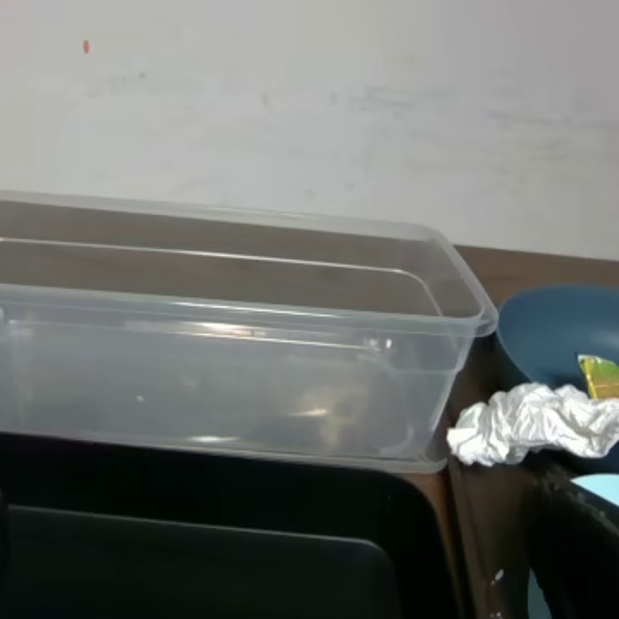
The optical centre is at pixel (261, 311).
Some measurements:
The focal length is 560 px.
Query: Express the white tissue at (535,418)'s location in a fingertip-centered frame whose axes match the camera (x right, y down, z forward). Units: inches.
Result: 5.9, 1.0, 8.2
